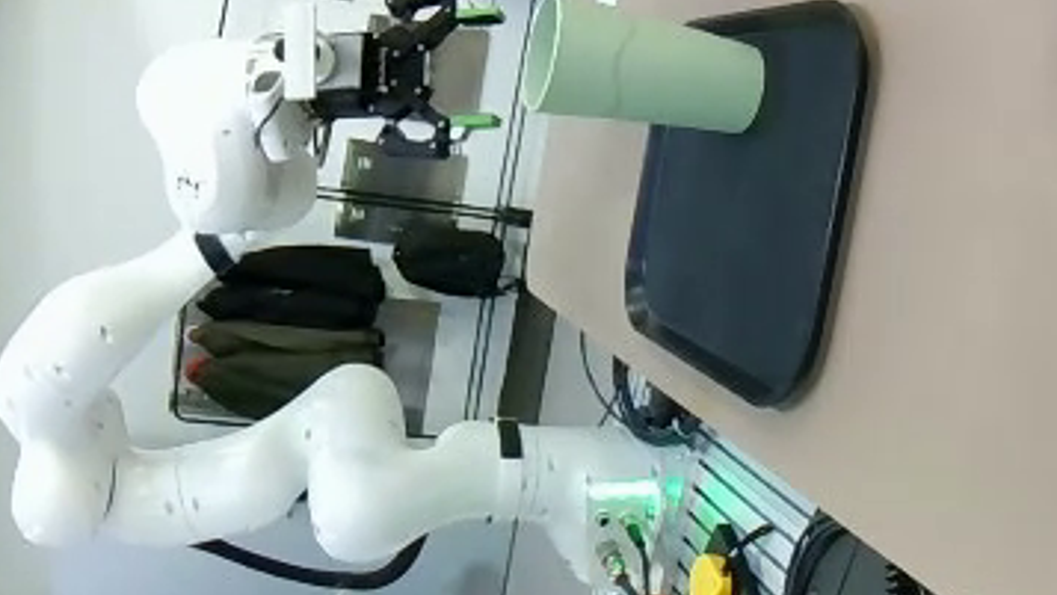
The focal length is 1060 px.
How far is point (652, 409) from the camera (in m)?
1.173
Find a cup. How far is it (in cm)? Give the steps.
Location: (602, 63)
Endpoints: (529, 46), (755, 107)
Apparent size = √((755 - 529)² + (107 - 46)²) = 234 px
Physical size ≈ 16.7 cm
Distance = focal length · physical size / apparent size = 1060 · 16.7 / 234 = 75.6 cm
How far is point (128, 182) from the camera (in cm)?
422.9
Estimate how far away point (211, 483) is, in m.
1.049
